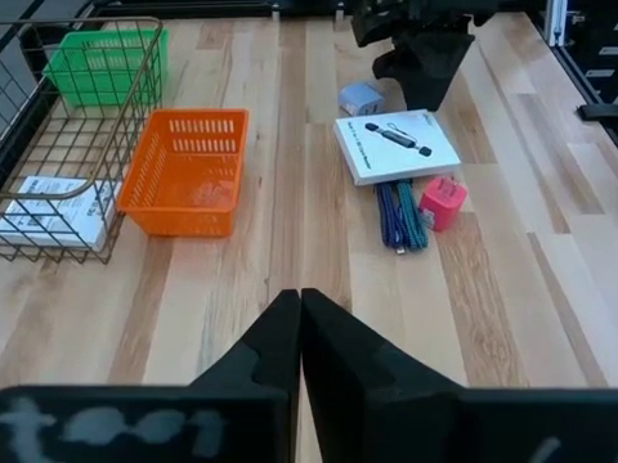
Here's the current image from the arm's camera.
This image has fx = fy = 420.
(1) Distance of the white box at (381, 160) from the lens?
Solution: 43.4 cm
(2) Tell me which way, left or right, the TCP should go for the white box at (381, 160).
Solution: Right
